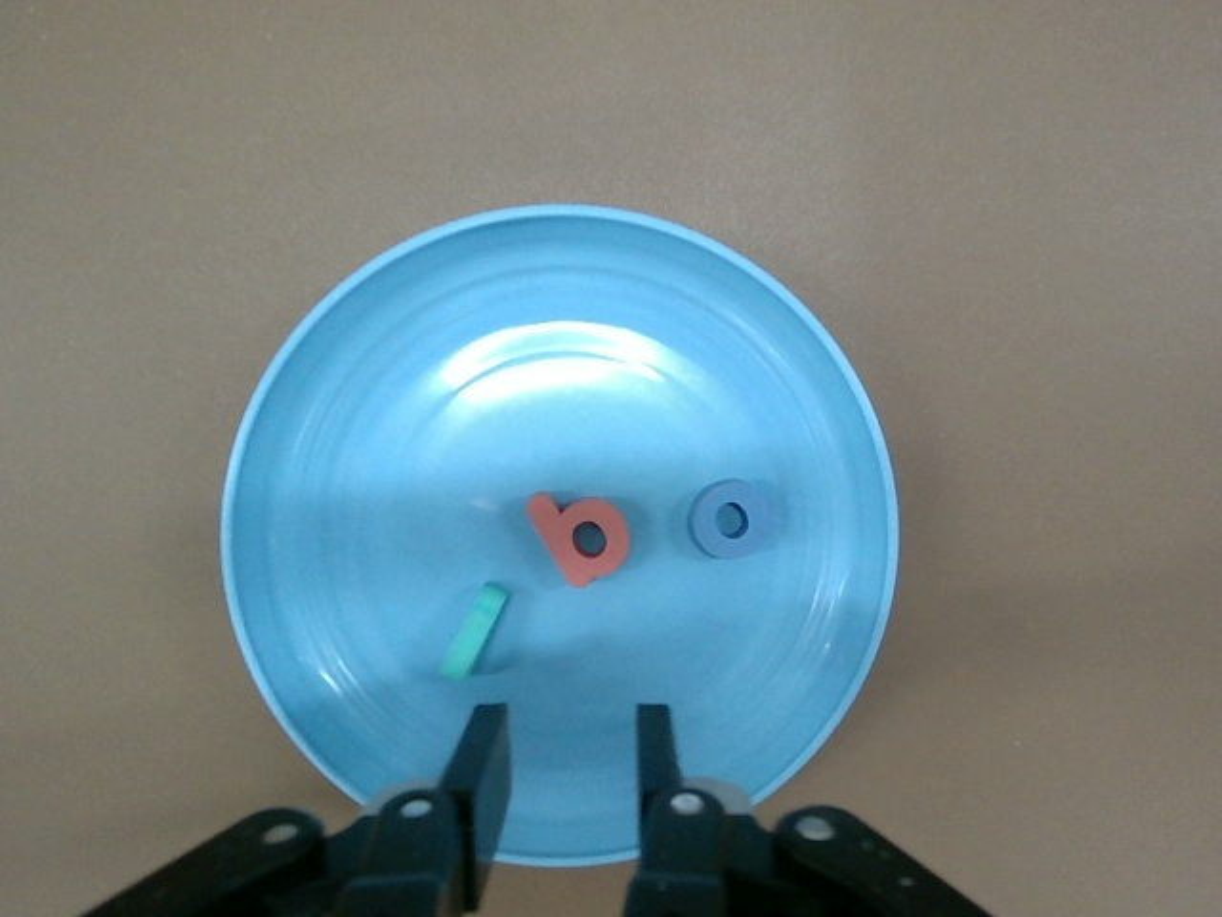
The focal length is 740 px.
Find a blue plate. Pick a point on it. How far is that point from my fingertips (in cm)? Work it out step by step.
Where the fingertips would meet: pixel (570, 746), depth ≈ 16.4 cm
Blue plate: pixel (346, 461), depth ≈ 22.4 cm
Forward = object depth - fingertip depth = 22.4 - 16.4 = 6.0 cm
Right of the fingertips ≈ -7.2 cm
Down from the fingertips ≈ -6.4 cm
Total distance = √(forward² + right² + down²) = √(6.0² + (-7.2)² + (-6.4)²) = 11.3 cm
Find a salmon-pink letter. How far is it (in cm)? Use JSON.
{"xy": [575, 539], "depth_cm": 23.4}
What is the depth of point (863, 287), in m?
0.238
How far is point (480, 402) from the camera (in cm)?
22.9
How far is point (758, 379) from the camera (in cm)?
22.8
